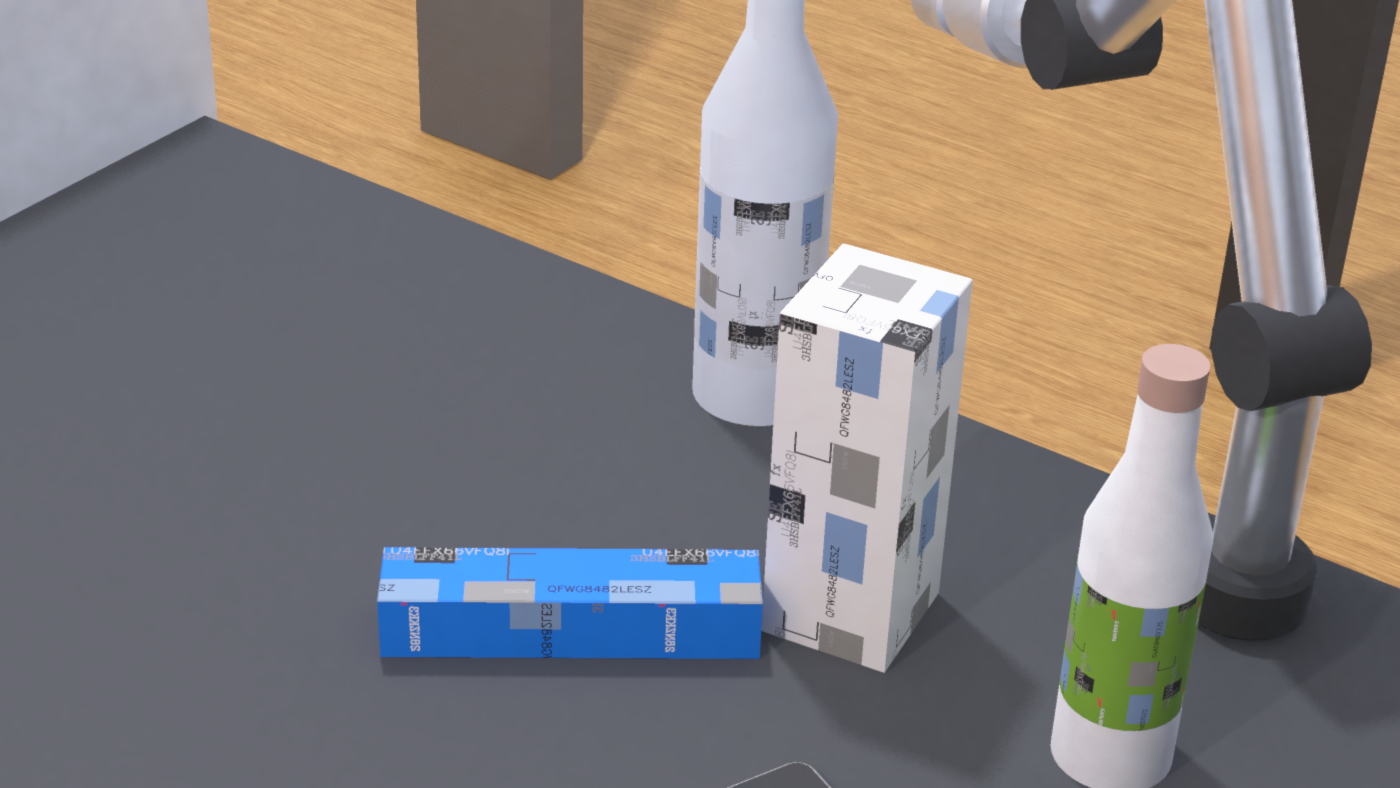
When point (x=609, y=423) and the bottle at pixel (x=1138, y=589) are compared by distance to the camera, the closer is the bottle at pixel (x=1138, y=589).
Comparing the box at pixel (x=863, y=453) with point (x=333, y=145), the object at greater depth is point (x=333, y=145).
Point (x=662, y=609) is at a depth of 125cm.
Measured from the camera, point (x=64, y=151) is 164cm away.
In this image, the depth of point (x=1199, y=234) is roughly 298cm.
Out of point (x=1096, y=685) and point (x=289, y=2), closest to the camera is point (x=1096, y=685).
